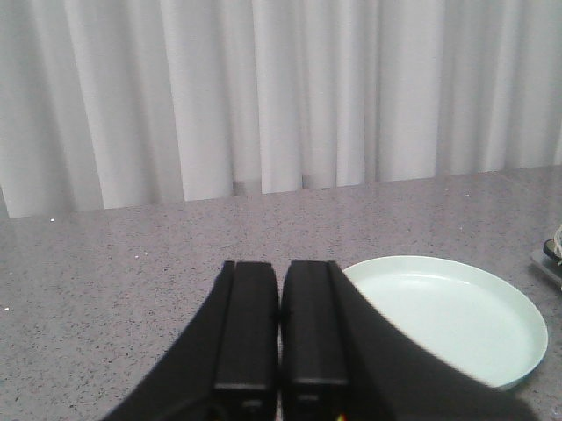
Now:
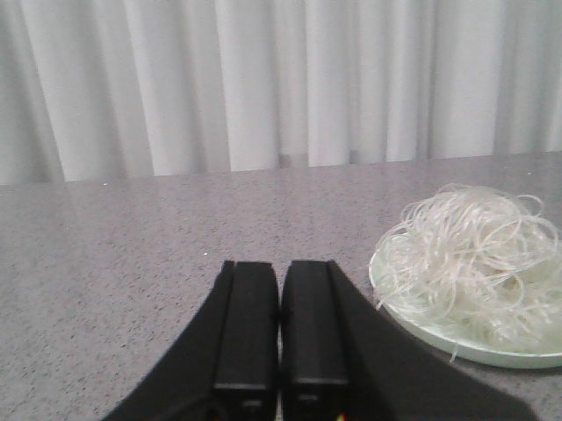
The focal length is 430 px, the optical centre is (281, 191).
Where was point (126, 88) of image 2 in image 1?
[71, 120]
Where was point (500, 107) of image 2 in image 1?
[439, 131]
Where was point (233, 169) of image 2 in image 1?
[186, 199]
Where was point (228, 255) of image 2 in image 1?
[180, 295]
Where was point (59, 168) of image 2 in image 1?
[2, 204]
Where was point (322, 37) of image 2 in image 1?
[270, 69]
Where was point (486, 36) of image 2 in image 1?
[423, 66]
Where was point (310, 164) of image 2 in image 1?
[263, 191]
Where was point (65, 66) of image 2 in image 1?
[5, 100]
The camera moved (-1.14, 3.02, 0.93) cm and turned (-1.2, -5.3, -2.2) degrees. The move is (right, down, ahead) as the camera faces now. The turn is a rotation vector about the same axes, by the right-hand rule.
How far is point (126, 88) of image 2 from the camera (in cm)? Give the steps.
In image 1: (71, 120)
Lens distortion: small
Without the rotation = (71, 120) rotated by (1.2, 5.3, 2.2) degrees = (120, 107)
Parallax in y = 107 - 88 = 19 px
Pixels from centre = 107 - 191 = -84 px
Depth = (focal length · move down - pixels from centre · move ahead) / parallax = (430 · 3.02 - (-84) · 0.93) / 19 = (1298.6 - (-78.12)) / 19 = 1376.72 / 19 = 72.5 cm
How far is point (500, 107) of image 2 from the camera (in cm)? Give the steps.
In image 1: (439, 131)
Lens distortion: small
Without the rotation = (439, 131) rotated by (1.2, 5.3, 2.2) degrees = (489, 126)
Parallax in y = 126 - 107 = 19 px
Pixels from centre = 126 - 191 = -65 px
Depth = (focal length · move down - pixels from centre · move ahead) / parallax = (430 · 3.02 - (-65) · 0.93) / 19 = (1298.6 - (-60.45)) / 19 = 1359.05 / 19 = 71.5 cm
